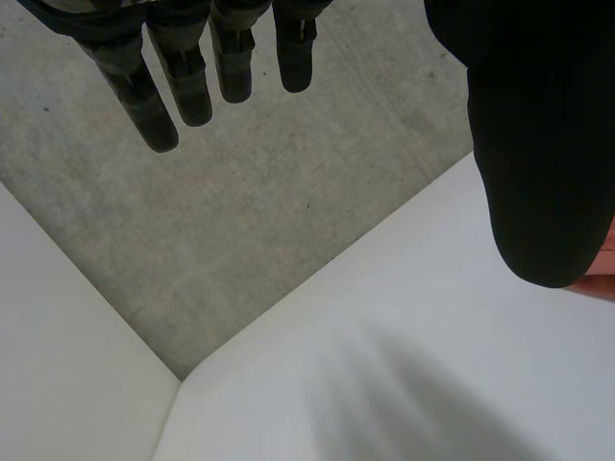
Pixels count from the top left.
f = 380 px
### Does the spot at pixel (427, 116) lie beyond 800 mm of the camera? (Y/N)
N

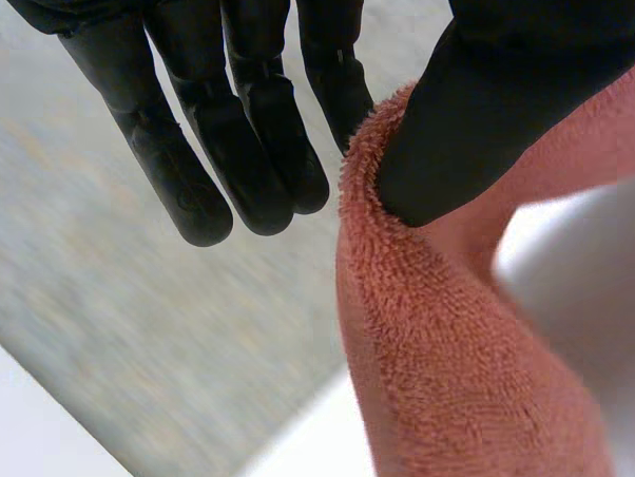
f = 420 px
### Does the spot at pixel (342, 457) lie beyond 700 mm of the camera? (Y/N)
N

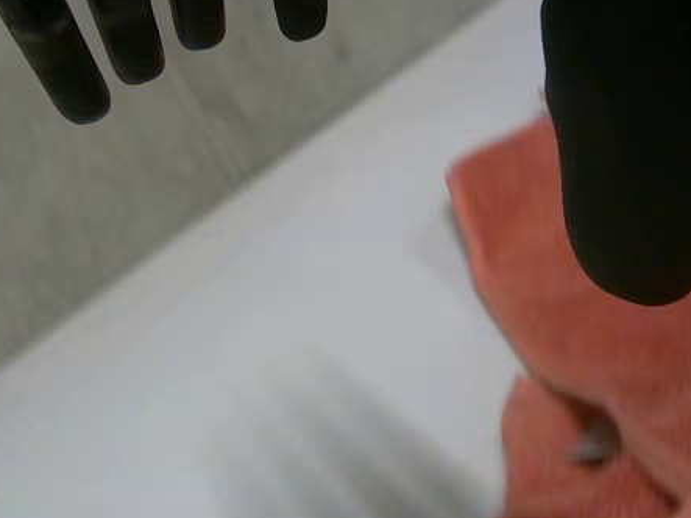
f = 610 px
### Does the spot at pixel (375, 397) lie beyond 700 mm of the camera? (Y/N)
N

